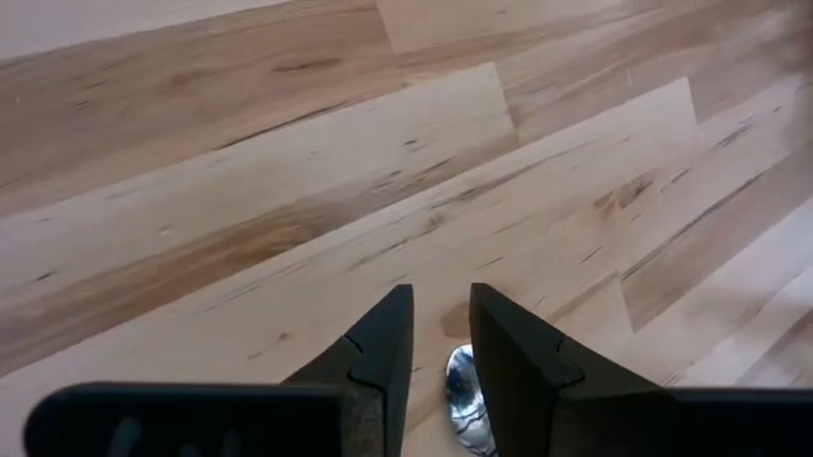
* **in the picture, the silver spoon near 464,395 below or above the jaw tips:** below
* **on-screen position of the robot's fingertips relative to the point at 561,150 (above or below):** below
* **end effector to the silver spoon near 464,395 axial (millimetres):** 57
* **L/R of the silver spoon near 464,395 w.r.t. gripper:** right
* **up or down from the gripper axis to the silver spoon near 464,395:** down
